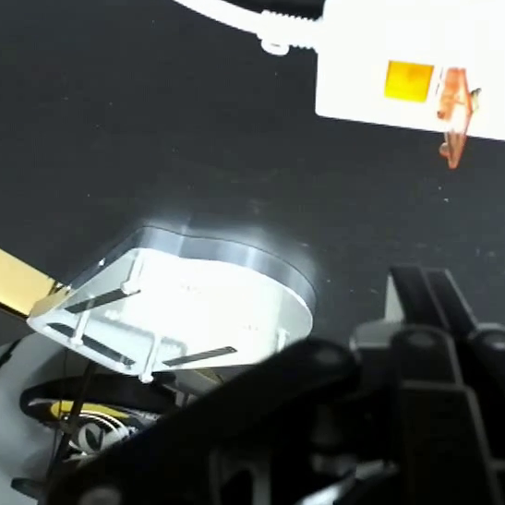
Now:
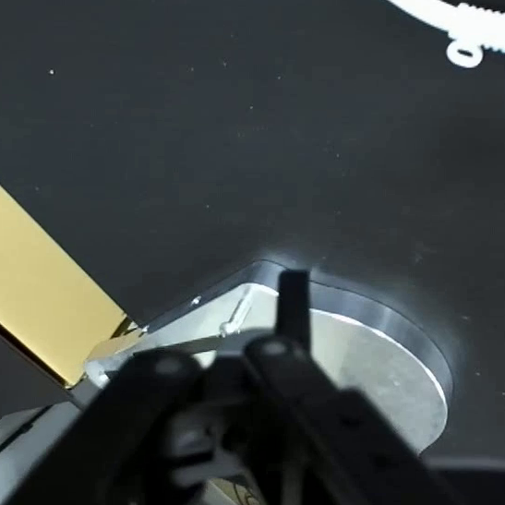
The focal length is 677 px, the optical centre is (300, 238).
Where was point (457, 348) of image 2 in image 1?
[309, 266]
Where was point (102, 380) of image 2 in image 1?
[46, 330]
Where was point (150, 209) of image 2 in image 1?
[43, 202]
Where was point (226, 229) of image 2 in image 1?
[108, 209]
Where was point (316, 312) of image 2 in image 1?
[197, 261]
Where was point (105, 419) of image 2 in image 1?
on the gripper
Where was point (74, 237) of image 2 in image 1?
out of view
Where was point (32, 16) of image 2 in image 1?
out of view
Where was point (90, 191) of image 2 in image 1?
out of view
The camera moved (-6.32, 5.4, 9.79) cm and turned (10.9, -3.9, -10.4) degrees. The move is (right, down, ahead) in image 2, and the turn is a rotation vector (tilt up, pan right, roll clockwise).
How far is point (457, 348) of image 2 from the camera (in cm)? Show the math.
In image 1: (309, 266)
Lens distortion: small
With the camera's turn undone = (309, 266) rotated by (-10.9, 3.9, 10.4) degrees = (339, 403)
Disparity in x = 339 - 457 = -118 px
Pixels from centre = 339 - 300 = 39 px
Depth = (focal length · move right - pixels from centre · move ahead) / disparity = (677 · (-6.32) - 39 · 9.79) / (-118) = (-4278.64 - 381.81) / (-118) = -4660.45 / (-118) = 39.5 cm
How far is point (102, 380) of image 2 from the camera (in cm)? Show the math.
In image 1: (46, 330)
Lens distortion: small
With the camera's turn undone = (46, 330) rotated by (-10.9, 3.9, 10.4) degrees = (64, 417)
Disparity in x = 64 - 102 = -38 px
Pixels from centre = 64 - 300 = -236 px
Depth = (focal length · move right - pixels from centre · move ahead) / disparity = (677 · (-6.32) - (-236) · 9.79) / (-38) = (-4278.64 - (-2310.44)) / (-38) = -1968.2 / (-38) = 51.8 cm
